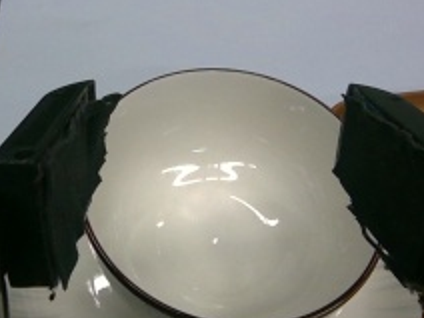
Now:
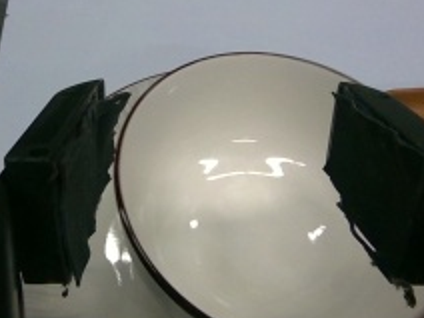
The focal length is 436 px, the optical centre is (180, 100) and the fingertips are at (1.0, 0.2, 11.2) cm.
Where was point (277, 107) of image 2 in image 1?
[240, 119]
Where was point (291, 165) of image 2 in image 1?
[254, 170]
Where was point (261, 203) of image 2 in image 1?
[228, 208]
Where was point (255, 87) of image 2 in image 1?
[217, 101]
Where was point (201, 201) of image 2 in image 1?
[172, 208]
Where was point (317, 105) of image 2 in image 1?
[277, 117]
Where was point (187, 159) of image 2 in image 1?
[157, 166]
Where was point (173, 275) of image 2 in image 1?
[144, 279]
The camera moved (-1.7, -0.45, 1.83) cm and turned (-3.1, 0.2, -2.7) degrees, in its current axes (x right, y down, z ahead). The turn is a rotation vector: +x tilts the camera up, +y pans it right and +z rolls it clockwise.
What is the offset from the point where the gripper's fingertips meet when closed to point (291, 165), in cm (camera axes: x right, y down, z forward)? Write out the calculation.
Same point in image 1: (254, 170)
Lens distortion: small
With the camera's turn undone = (254, 170) rotated by (3.1, -0.2, 2.7) degrees = (249, 149)
Shift in x = 249 - 291 = -42 px
Pixels from centre = 249 - 180 = 69 px
Depth = (focal length * move right - pixels from centre * move ahead) / shift = (436 * (-1.7) - 69 * 1.83) / (-42) = (-741.2 - 126.27) / (-42) = -867.47 / (-42) = 20.7 cm
Right of the camera = (x - centre x) * depth / focal length = (291 - 180) * 20.7 / 436 = 5.3 cm
Down from the camera = (y - centre y) * depth / focal length = (165 - 100) * 20.7 / 436 = 3.1 cm
Offset = (right, down, depth) - fingertips = (5.3, 3.1, 20.7) - (1.0, 0.2, 11.2) = (4.3, 2.9, 9.5) cm
Between the fingers? no
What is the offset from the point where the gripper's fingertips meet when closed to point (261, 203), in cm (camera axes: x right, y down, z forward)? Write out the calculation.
Same point in image 1: (228, 208)
Lens distortion: small
With the camera's turn undone = (228, 208) rotated by (3.1, -0.2, 2.7) degrees = (221, 185)
Shift in x = 221 - 261 = -40 px
Pixels from centre = 221 - 180 = 41 px
Depth = (focal length * move right - pixels from centre * move ahead) / shift = (436 * (-1.7) - 41 * 1.83) / (-40) = (-741.2 - 75.03) / (-40) = -816.23 / (-40) = 20.4 cm
Right of the camera = (x - centre x) * depth / focal length = (261 - 180) * 20.4 / 436 = 3.8 cm
Down from the camera = (y - centre y) * depth / focal length = (203 - 100) * 20.4 / 436 = 4.8 cm
Offset = (right, down, depth) - fingertips = (3.8, 4.8, 20.4) - (1.0, 0.2, 11.2) = (2.8, 4.6, 9.2) cm
Between the fingers? no
